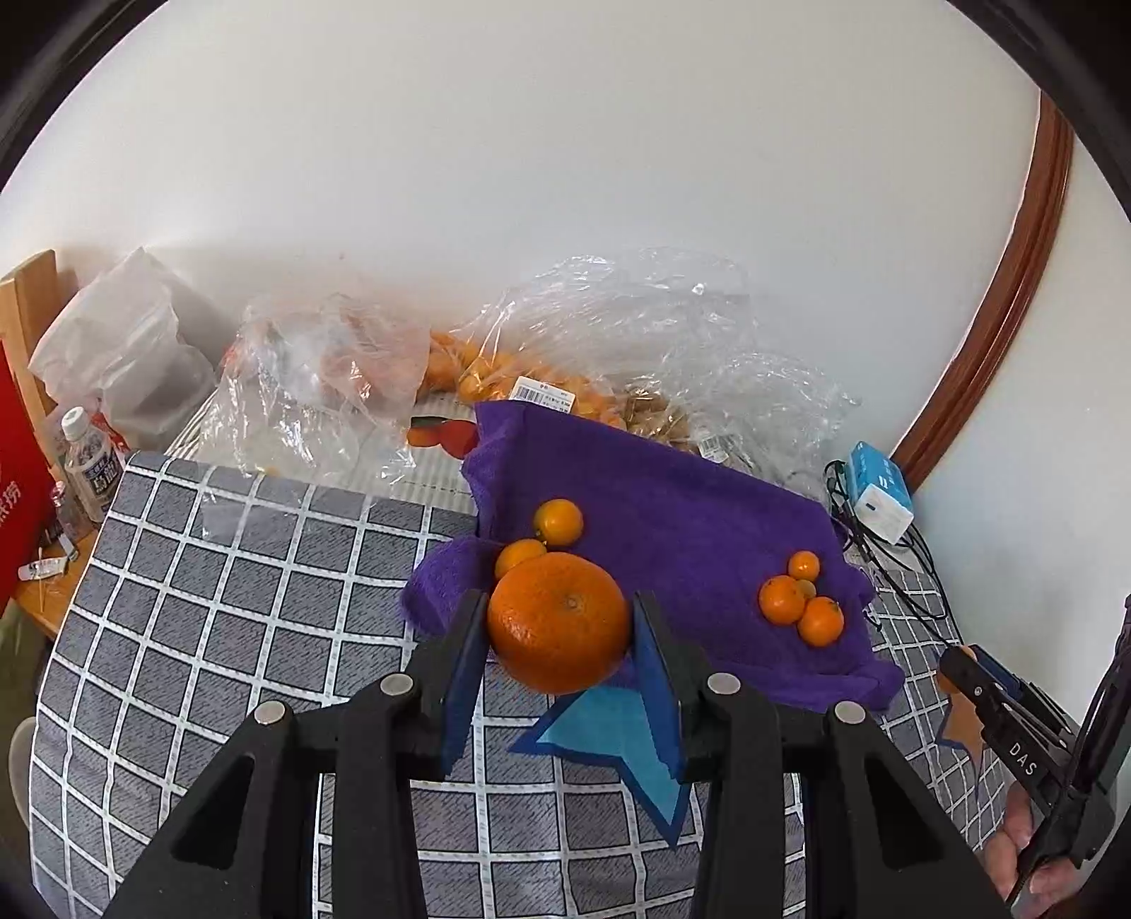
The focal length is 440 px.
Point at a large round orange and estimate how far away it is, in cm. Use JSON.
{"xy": [558, 622], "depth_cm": 10.2}
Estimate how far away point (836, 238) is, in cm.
36.9
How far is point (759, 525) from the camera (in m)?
0.387
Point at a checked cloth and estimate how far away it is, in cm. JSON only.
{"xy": [233, 587], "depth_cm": 20.6}
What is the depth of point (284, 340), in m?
0.278
